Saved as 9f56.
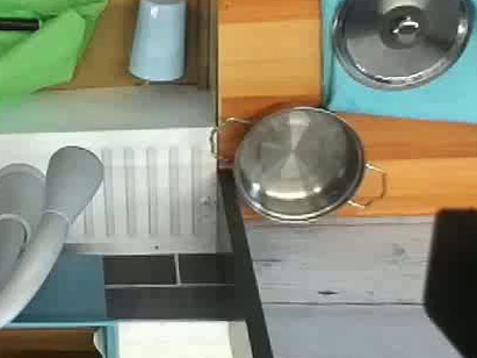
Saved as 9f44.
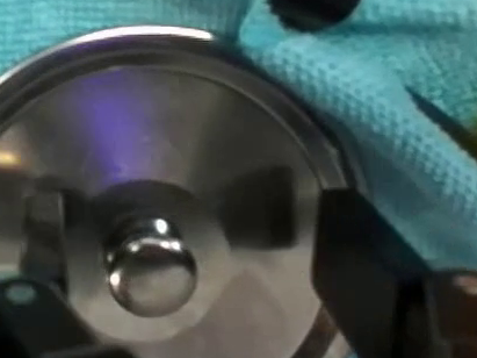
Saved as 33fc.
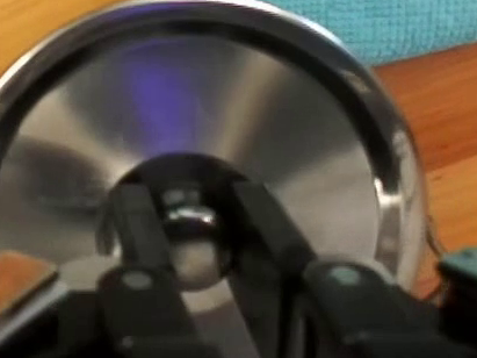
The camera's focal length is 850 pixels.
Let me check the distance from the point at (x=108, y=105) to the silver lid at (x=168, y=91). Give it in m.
The distance is about 0.013 meters.
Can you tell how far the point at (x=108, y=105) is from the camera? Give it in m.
The camera is 0.172 meters from the point at (x=108, y=105).
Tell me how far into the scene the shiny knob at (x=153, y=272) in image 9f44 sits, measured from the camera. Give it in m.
Roughly 0.176 meters.
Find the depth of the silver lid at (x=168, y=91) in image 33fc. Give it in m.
0.173 meters from the camera.
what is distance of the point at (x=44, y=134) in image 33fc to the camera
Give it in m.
Somewhere near 0.171 meters.
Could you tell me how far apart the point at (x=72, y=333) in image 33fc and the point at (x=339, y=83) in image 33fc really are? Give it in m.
Close to 0.084 meters.
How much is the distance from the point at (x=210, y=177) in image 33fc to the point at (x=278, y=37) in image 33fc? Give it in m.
It comes to 0.031 meters.
